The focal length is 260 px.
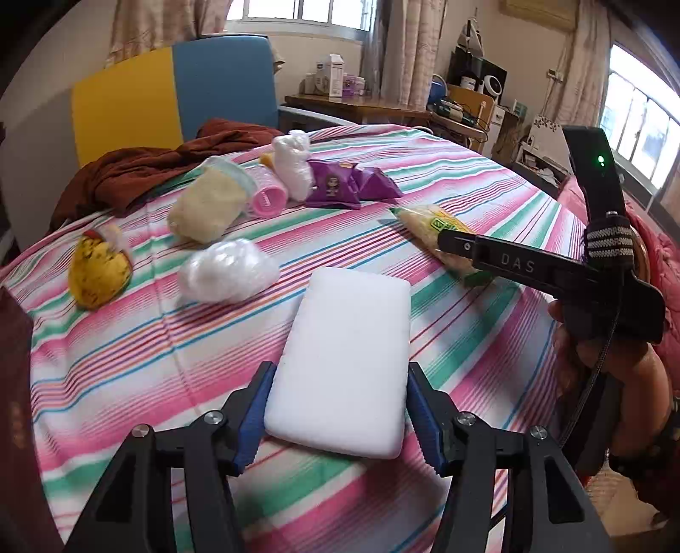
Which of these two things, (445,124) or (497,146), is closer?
(445,124)

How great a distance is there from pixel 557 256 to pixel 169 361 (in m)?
0.213

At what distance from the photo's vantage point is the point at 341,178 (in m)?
0.249

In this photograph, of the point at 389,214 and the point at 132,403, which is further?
the point at 389,214

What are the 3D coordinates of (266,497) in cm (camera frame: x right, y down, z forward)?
(-3.1, 8.5, 8.4)

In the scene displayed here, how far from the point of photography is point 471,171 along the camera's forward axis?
427 millimetres

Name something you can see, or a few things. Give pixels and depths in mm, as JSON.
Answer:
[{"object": "white block", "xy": [344, 366], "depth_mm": 108}, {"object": "woven cotton-like tablecloth", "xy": [446, 178], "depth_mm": 360}]

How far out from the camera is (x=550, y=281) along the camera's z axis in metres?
0.095

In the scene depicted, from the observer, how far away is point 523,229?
0.925ft

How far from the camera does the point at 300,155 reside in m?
0.227

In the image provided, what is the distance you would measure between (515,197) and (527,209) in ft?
0.147

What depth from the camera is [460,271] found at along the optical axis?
19.4 cm

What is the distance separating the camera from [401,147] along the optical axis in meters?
0.451

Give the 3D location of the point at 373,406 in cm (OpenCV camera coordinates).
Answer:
(1.4, 4.4, 9.8)

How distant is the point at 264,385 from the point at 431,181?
0.359 meters

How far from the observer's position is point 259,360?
0.133m

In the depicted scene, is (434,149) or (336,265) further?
(434,149)

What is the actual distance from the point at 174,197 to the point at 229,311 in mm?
221
